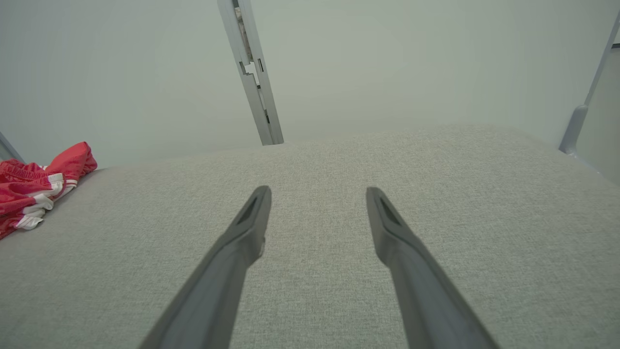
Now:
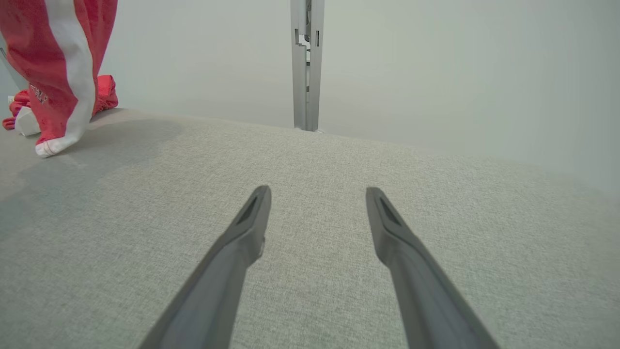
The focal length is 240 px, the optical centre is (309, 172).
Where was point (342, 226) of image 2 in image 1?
[301, 206]
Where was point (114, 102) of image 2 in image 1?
[93, 164]
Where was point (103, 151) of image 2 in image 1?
[97, 205]
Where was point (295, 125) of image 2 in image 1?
[263, 144]
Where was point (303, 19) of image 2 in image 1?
[244, 52]
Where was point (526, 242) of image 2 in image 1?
[441, 181]
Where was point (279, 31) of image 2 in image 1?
[226, 67]
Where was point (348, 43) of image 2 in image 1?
[288, 63]
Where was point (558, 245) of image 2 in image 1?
[467, 177]
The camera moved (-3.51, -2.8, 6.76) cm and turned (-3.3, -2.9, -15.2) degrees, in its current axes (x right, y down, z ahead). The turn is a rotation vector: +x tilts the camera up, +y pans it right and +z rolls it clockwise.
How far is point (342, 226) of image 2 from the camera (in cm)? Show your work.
In image 1: (301, 206)
Lens distortion: small
Without the rotation = (301, 206) rotated by (3.3, 2.9, 15.2) degrees = (306, 190)
Shift in x = 306 − 342 = -36 px
Pixels from centre = 306 − 309 = -3 px
Depth = (focal length × move right − pixels from centre × move ahead) ÷ shift = (240 × (-3.51) − (-3) × 6.76) ÷ (-36) = (-842.4 − (-20.28)) ÷ (-36) = -822.12 ÷ (-36) = 22.8 cm
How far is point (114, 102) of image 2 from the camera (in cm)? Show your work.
In image 1: (93, 164)
Lens distortion: too large to triangulate
Estimated depth ≈ 51.5 cm
